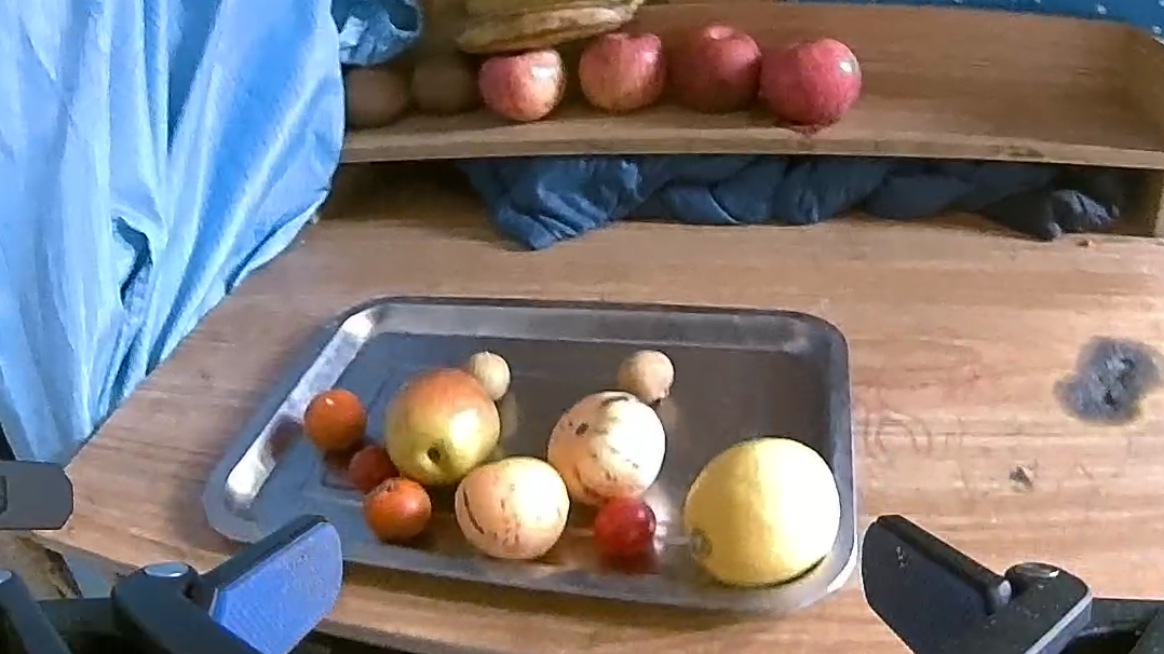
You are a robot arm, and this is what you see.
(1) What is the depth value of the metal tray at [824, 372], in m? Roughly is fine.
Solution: approximately 0.41 metres
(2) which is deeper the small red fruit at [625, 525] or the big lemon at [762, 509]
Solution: the small red fruit
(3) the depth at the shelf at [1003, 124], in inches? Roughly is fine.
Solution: approximately 20 inches
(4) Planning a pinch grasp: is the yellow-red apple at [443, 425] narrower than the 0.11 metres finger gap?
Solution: yes
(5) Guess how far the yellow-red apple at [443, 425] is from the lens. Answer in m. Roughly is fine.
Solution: approximately 0.35 metres
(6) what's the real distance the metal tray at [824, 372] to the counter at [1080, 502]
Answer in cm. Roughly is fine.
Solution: approximately 15 centimetres
